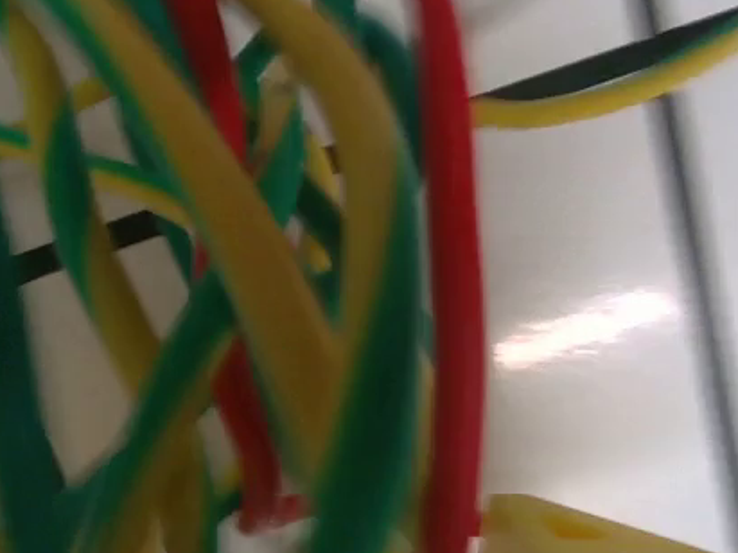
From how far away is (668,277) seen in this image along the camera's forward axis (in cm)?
10.9

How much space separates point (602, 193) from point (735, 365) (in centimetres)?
3.7

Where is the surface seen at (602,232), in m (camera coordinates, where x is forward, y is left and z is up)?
(0.106, -0.033, 0.006)

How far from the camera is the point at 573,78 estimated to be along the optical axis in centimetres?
9.9

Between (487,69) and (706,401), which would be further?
(706,401)

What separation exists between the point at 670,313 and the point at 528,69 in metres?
0.043

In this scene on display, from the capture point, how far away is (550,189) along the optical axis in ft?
0.336

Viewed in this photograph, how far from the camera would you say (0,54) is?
8.5 cm

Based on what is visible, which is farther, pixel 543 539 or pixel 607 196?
pixel 607 196

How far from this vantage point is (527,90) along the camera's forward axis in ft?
0.321

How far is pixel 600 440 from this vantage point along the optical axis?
0.115m

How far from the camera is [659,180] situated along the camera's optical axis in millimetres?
105

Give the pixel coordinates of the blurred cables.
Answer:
(257, 246)

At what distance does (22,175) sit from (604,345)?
87mm

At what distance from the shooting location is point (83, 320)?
0.095 meters

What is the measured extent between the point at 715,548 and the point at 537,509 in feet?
0.185

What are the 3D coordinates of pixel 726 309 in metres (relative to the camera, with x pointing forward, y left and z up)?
(0.113, -0.054, -0.005)
